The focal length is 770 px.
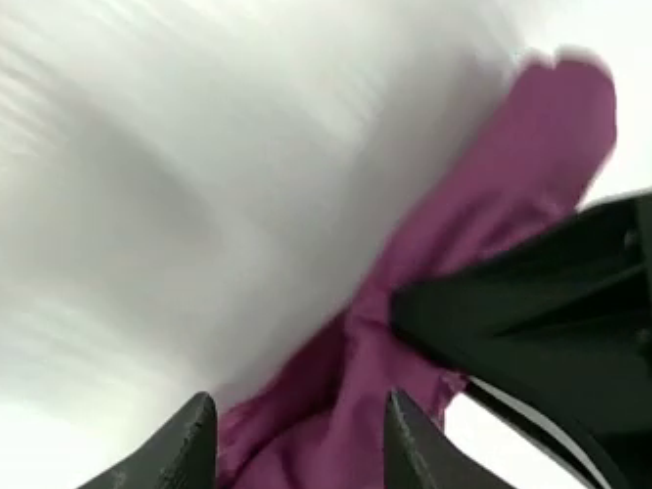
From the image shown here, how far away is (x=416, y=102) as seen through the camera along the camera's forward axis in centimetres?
25.1

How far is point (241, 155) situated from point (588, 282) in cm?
10.1

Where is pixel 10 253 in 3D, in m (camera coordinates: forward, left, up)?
(0.173, 0.072, -0.002)

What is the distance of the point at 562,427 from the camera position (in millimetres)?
184

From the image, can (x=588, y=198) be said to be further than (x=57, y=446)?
Yes

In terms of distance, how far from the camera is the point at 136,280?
195 mm

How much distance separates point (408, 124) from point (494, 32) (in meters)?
0.051

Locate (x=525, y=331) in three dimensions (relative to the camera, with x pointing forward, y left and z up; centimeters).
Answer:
(21.1, -5.5, -2.4)

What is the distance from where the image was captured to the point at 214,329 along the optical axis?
21.3cm

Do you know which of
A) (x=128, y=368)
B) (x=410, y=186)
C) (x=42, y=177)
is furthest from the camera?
(x=410, y=186)

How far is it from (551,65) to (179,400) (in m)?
0.171

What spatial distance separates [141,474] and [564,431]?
0.119 m

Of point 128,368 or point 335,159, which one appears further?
point 335,159

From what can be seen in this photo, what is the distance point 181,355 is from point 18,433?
4.7 centimetres

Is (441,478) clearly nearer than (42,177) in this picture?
Yes

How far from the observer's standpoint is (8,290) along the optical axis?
0.174 metres

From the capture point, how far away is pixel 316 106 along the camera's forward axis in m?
0.225

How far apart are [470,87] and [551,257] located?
0.075 metres

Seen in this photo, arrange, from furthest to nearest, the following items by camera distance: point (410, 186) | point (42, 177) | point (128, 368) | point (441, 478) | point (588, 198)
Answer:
point (588, 198) > point (410, 186) > point (128, 368) > point (42, 177) > point (441, 478)

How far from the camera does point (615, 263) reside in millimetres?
212

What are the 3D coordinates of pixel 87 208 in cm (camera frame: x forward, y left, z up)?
(18.4, 5.8, 0.9)

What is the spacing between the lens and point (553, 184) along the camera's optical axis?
27.1 centimetres

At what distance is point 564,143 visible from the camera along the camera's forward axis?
272 millimetres
